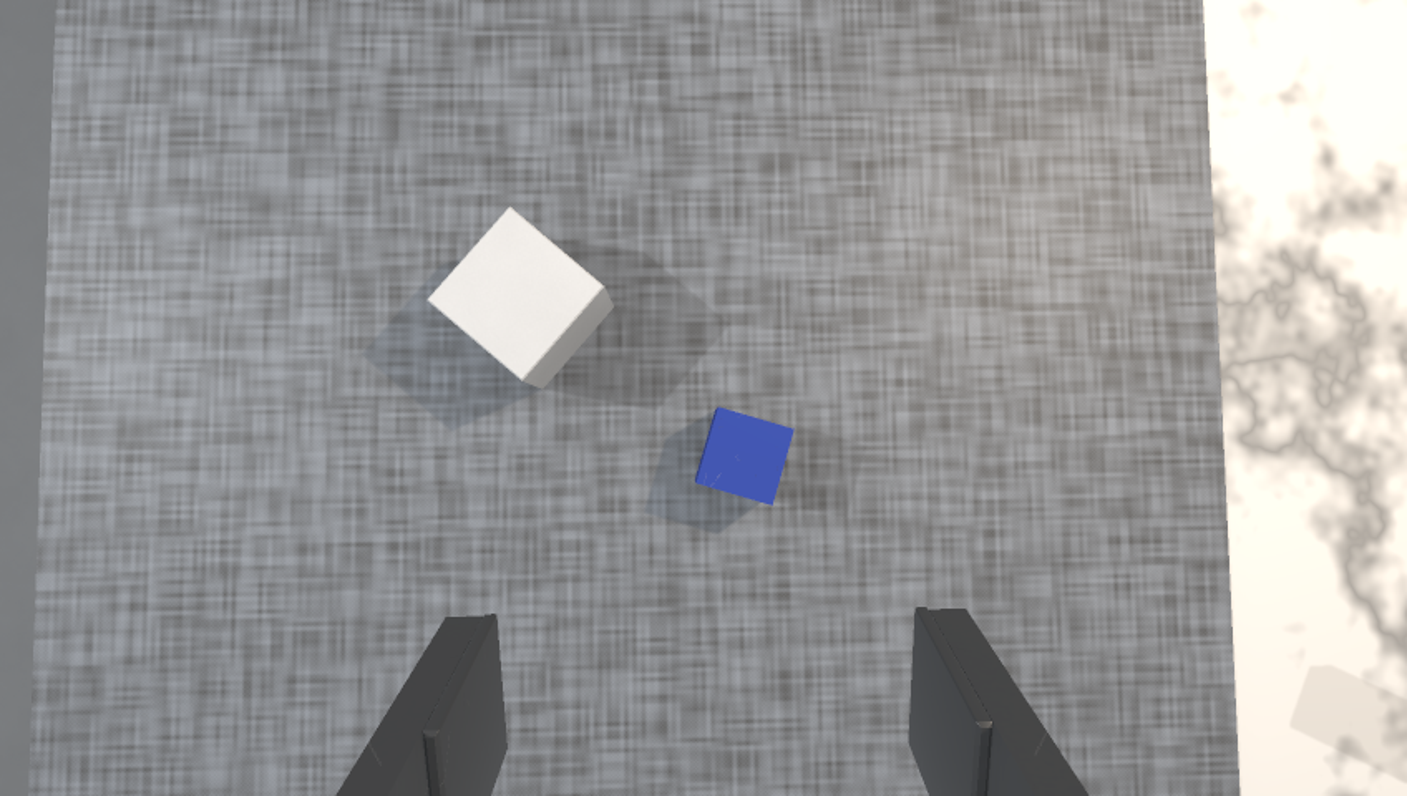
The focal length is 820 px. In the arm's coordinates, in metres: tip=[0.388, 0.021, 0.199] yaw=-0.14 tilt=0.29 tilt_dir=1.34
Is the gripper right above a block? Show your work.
Block: pixel (744, 455)
Where the gripper would land: (690, 526)
Offset right in the picture ≈ 0.018 m
Offset up in the picture ≈ 0.027 m
Picture right, in the arm's axes = (cos(yaw), sin(yaw)) = (cos(-0.14), sin(-0.14)) = (0.990, -0.140)
Picture up, in the arm's axes = (-sin(yaw), cos(yaw)) = (0.140, 0.990)
Move = offset right · picture right + offset up · picture up = 0.018 · (0.990, -0.140) + 0.027 · (0.140, 0.990) = (0.022, 0.024) m
Goal = tip + move = (0.388, 0.021) + (0.022, 0.024) = (0.410, 0.045) m
Distance to move = √(0.022² + 0.024²) = 0.033 m
Lined up (within 0.02 m)? 0.033 ≥ 0.02, so no
